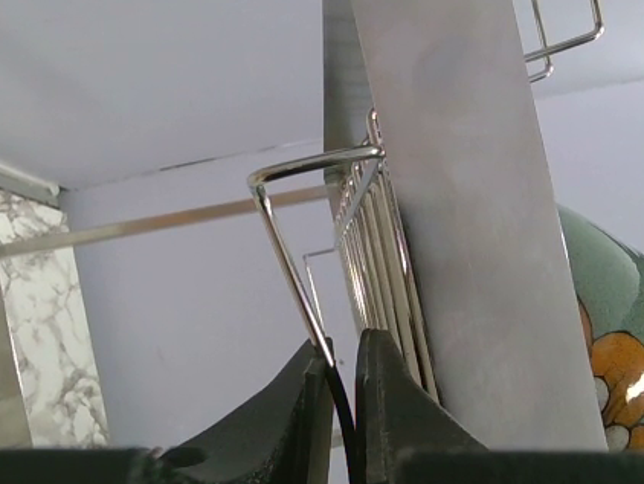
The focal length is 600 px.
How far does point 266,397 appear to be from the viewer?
9.9 cm

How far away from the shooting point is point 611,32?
2.292ft

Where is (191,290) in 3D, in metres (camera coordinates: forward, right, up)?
(0.860, -0.182, -0.069)

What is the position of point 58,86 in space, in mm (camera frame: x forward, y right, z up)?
(567, -236, 140)

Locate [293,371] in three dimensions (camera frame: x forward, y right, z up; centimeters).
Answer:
(11.1, -0.5, -2.4)

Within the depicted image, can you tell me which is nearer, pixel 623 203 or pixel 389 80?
pixel 389 80

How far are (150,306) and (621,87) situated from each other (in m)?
0.761

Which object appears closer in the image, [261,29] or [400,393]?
[400,393]

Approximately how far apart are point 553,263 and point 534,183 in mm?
20

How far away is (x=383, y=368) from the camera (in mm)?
111

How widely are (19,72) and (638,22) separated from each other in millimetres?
660

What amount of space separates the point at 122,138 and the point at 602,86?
2.223 feet

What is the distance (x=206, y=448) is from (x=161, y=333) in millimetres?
807

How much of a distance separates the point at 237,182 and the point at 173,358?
0.264 m

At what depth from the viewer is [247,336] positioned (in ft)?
2.786

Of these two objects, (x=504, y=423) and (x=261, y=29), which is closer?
(x=504, y=423)

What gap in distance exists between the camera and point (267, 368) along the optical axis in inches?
33.18

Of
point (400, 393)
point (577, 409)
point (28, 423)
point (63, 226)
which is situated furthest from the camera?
point (63, 226)

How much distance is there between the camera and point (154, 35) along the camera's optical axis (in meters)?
0.521

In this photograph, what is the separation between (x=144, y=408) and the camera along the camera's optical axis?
0.834 meters

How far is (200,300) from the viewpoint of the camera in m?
0.858

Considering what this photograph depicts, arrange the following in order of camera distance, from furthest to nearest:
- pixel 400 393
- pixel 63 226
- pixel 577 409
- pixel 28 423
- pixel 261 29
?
pixel 63 226 > pixel 28 423 > pixel 261 29 > pixel 577 409 > pixel 400 393

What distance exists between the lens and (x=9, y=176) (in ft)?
2.354
